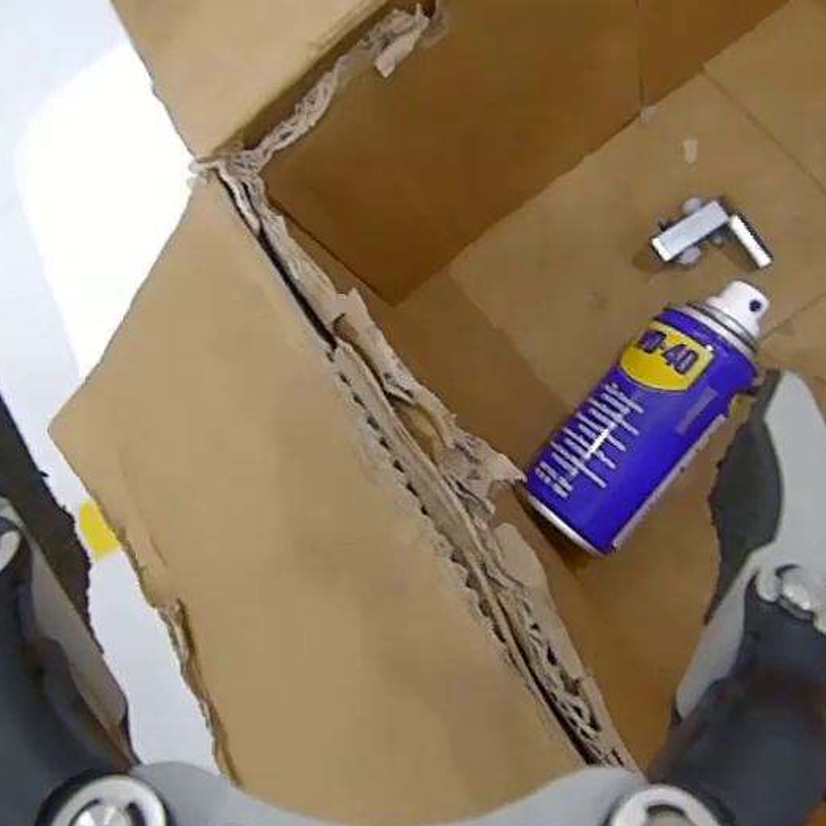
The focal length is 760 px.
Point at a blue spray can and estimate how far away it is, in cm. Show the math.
Location: (678, 379)
Opposite edges: (556, 527), (754, 288)
Span in the image = sqrt((754 - 556)^2 + (527 - 288)^2) = 310 px
Actual span: about 11.6 cm
Distance from the camera = focal length * actual span / span in the image = 760 * 11.6 / 310 = 28.4 cm
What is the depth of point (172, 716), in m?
1.059
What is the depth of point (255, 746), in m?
0.219
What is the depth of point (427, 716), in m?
0.179
